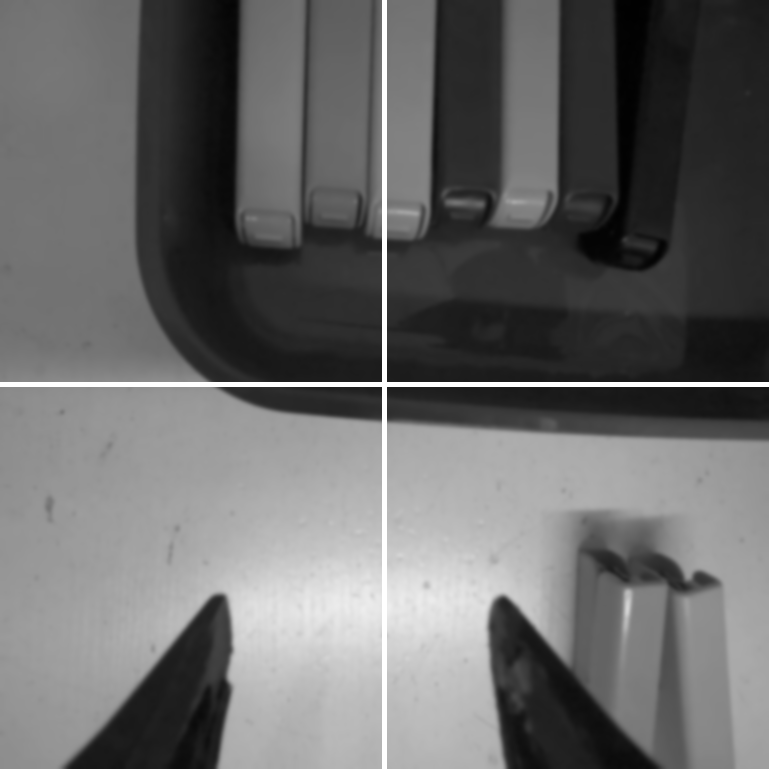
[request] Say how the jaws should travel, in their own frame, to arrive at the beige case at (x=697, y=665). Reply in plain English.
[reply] 167 millimeters right, 122 millimeters down and 64 millimeters forward to get there.
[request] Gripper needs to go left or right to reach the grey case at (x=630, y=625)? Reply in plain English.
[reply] Right.
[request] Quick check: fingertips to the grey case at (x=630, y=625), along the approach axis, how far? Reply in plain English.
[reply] The grey case at (x=630, y=625) is 68 millimeters ahead.
